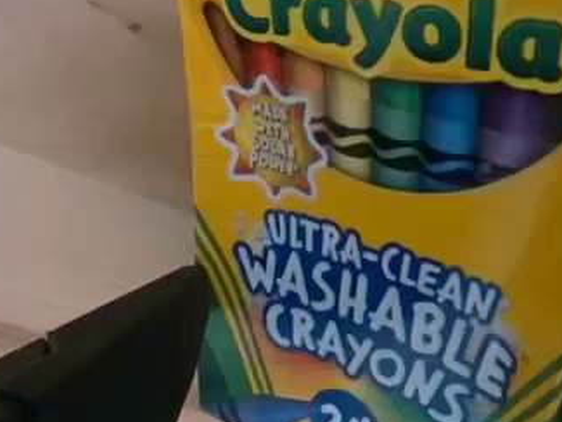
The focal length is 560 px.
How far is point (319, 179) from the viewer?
8.8 cm

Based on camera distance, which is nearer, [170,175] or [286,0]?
[286,0]

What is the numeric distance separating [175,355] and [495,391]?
5.2 cm

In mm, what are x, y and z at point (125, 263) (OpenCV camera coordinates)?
(-37, 13, 143)

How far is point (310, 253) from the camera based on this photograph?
0.308 feet

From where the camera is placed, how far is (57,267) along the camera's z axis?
0.144 meters

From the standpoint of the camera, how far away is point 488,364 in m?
0.083

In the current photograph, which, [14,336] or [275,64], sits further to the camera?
[14,336]

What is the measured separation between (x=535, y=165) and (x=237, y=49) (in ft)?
0.156

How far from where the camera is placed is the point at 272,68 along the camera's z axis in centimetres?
8.6

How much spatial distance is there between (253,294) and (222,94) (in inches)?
1.41

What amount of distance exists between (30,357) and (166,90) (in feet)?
0.227

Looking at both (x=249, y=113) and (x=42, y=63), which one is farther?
(x=42, y=63)

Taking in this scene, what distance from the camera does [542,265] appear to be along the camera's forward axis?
7.4 cm

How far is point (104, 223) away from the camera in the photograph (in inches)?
5.47

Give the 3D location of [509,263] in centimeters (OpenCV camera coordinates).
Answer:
(3.2, 0.8, 7.6)

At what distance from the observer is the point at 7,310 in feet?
0.487

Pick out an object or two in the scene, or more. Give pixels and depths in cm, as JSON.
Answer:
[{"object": "yellow crayon box", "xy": [415, 206], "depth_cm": 8.1}]
